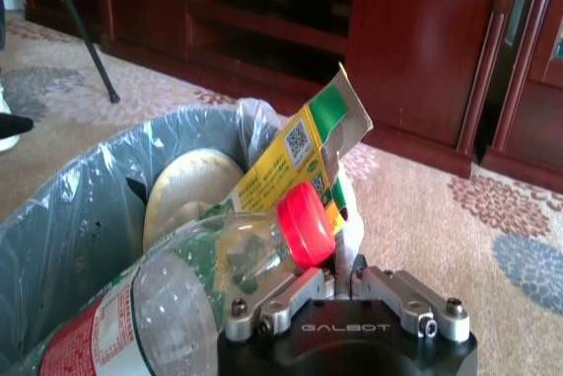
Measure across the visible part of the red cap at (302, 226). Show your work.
True span ≈ 2.4 cm
Endpoints: (283, 235), (327, 216)
Span in pixels = √((327 − 283)² + (235 − 216)²) = 48 px
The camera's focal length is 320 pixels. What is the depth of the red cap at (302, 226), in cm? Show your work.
Distance = focal length × true span ÷ span in pixels = 320 × 2.4 ÷ 48 = 16.0 cm
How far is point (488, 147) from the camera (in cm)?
121.8
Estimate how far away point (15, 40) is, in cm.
148.2
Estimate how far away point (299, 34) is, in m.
1.239
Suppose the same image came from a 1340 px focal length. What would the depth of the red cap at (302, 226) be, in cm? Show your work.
Distance = focal length × true span ÷ span in pixels = 1340 × 2.4 ÷ 48 = 67.0 cm
